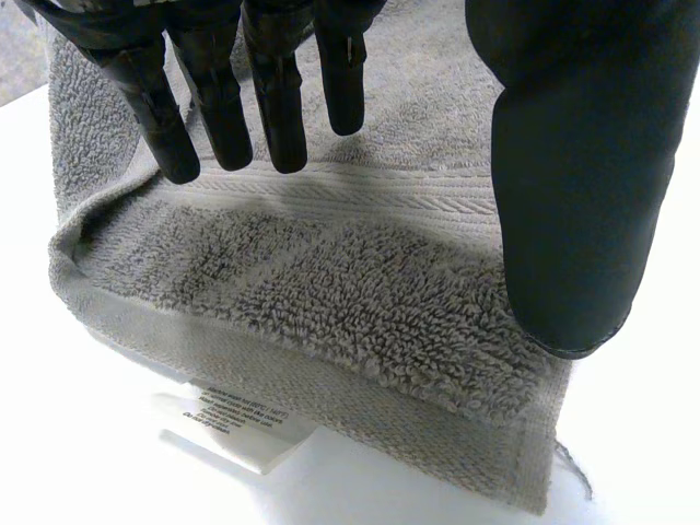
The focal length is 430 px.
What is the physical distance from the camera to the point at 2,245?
0.793ft

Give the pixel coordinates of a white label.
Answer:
[235, 420]

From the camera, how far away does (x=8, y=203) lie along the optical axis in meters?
0.274

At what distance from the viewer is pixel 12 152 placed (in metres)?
0.384

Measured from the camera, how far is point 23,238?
0.799 feet

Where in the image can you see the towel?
(327,283)

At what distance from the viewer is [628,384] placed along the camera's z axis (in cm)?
12.9

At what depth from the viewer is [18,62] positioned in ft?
1.963
